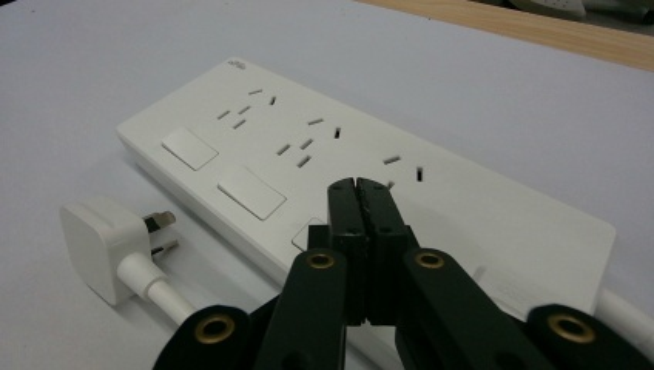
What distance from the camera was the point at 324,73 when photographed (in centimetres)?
23.7

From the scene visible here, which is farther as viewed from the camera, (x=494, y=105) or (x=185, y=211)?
(x=494, y=105)

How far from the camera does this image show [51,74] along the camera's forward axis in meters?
0.26

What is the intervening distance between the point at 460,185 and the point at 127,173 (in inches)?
6.83

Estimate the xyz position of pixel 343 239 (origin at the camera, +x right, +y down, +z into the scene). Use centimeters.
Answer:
(0.4, 1.3, 7.7)

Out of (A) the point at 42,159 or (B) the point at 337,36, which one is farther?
(B) the point at 337,36

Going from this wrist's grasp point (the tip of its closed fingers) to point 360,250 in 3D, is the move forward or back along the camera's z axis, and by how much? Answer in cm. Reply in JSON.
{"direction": "back", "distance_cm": 3.5}

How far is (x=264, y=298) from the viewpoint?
136mm

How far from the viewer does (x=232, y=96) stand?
0.18 metres

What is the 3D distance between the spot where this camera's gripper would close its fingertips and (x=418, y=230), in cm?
2.9

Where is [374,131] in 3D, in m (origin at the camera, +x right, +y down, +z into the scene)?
(0.022, -0.025, 0.158)

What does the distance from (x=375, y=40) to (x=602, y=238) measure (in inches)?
7.98

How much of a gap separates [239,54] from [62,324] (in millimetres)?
206

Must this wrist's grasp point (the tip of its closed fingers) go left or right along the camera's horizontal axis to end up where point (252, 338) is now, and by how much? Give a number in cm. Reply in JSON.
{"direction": "left", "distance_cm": 2.1}

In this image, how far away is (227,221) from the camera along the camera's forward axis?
13.3 cm

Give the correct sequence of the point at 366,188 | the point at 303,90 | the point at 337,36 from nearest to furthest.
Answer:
the point at 366,188, the point at 303,90, the point at 337,36

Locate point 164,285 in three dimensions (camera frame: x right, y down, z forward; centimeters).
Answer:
(-5.6, 3.5, 11.6)

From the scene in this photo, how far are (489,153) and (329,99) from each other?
0.296 ft

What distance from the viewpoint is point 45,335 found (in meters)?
0.13

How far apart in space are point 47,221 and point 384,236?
0.18 m

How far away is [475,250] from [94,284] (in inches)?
5.75

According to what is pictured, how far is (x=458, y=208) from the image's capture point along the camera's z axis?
0.13 metres

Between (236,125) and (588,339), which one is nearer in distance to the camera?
(588,339)

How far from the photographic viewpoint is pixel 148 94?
23.5cm

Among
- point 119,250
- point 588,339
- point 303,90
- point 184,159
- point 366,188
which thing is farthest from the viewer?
point 303,90

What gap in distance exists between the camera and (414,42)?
25.5 centimetres

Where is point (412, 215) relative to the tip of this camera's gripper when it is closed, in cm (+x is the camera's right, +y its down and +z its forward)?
(2.4, 0.5, 1.5)
